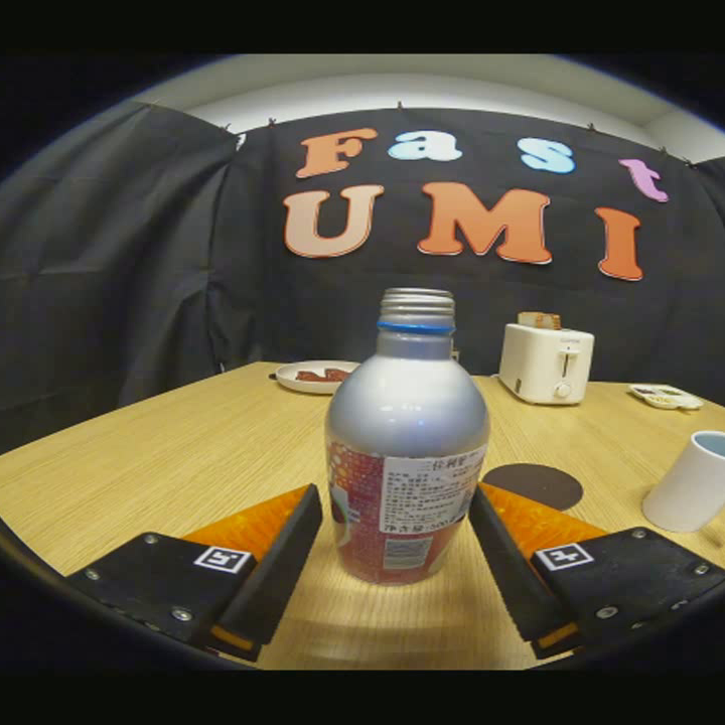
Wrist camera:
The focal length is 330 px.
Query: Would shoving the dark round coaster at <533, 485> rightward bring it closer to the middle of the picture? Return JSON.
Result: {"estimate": "no"}
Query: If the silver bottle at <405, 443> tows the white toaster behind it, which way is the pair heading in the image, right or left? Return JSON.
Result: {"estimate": "left"}
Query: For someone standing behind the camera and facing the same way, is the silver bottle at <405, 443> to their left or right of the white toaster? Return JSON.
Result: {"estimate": "left"}
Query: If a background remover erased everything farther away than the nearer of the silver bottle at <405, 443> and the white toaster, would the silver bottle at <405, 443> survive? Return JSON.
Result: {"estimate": "yes"}
